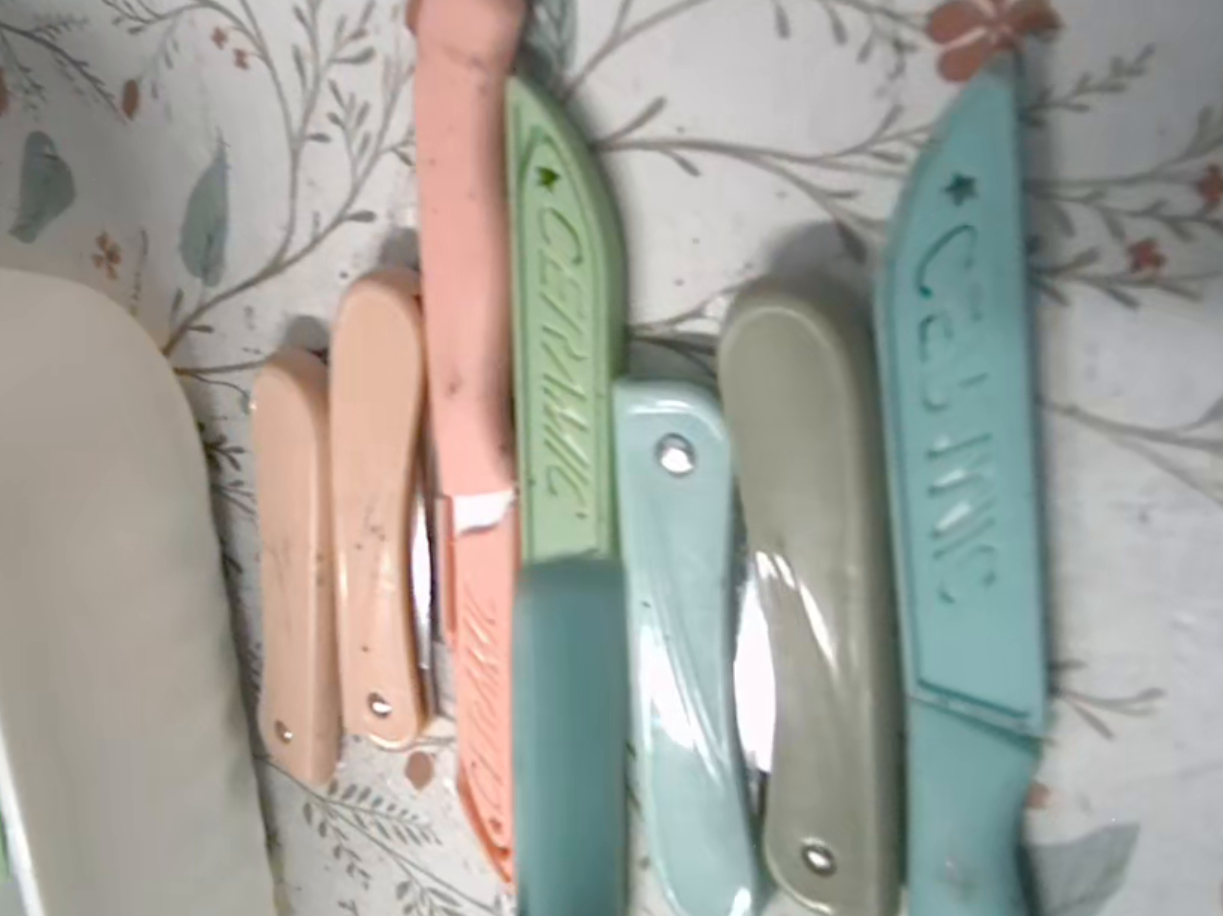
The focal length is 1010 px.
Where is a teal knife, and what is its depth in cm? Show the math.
Pixel: (962, 523)
Opposite edges: (901, 650), (1044, 643)
Span in pixels = √((1044 − 901)² + (650 − 643)²) = 143 px
Physical span ≈ 2.0 cm
Distance from the camera = focal length × physical span / span in pixels = 1010 × 2.0 / 143 = 14.1 cm
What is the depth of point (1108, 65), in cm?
12.4
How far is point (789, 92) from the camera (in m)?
0.146
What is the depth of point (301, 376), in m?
0.203
